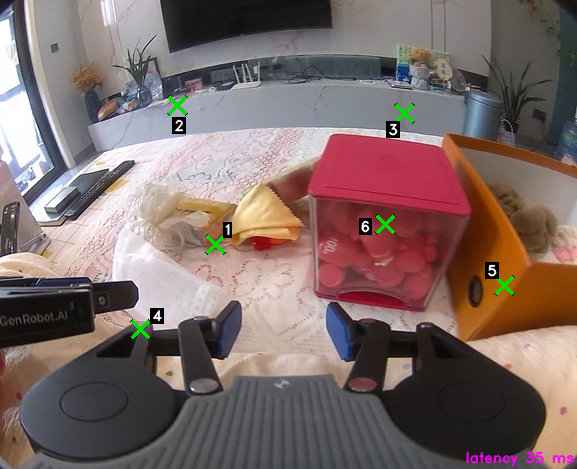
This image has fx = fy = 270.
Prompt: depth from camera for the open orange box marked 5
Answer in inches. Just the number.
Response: 5.6

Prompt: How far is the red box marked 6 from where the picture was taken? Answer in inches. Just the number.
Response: 7.2

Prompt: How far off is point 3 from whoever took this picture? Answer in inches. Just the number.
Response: 56.9

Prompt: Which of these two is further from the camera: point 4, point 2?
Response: point 2

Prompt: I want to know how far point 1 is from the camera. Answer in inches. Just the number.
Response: 12.8

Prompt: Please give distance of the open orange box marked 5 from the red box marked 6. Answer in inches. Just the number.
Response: 4.0

